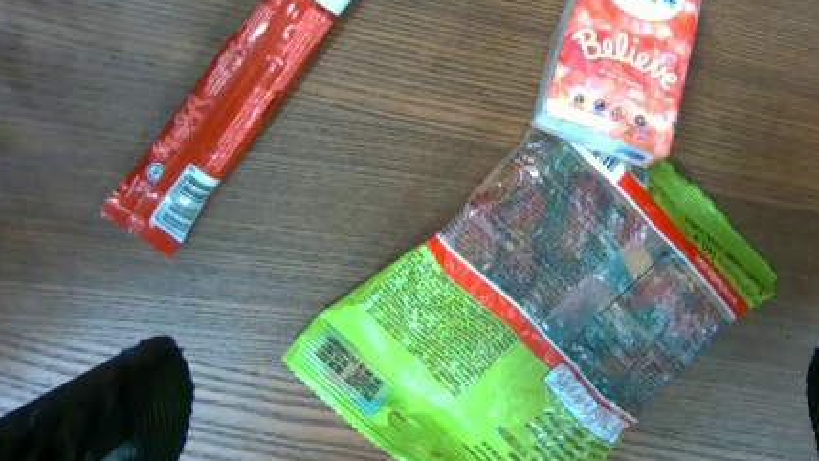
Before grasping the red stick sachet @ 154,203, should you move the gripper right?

nope

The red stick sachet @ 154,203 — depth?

25 cm

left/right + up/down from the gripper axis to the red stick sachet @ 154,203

left 14 cm, then down 6 cm

